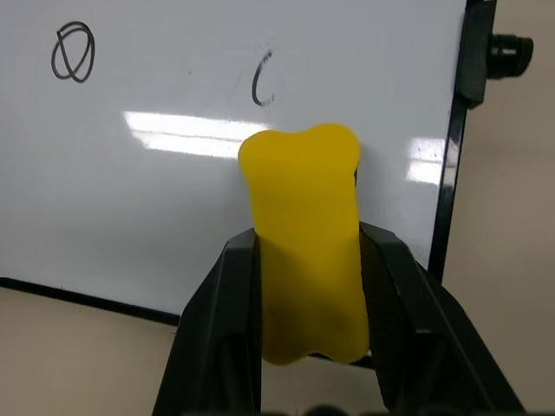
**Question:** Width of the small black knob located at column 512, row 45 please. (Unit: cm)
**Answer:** About 1.3 cm.

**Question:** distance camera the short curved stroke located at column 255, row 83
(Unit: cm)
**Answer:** Close to 12.0 cm.

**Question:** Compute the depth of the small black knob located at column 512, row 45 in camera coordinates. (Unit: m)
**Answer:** It's roughly 0.104 m from the lens.

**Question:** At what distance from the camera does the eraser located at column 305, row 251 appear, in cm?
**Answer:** It's roughly 9.1 cm from the lens.

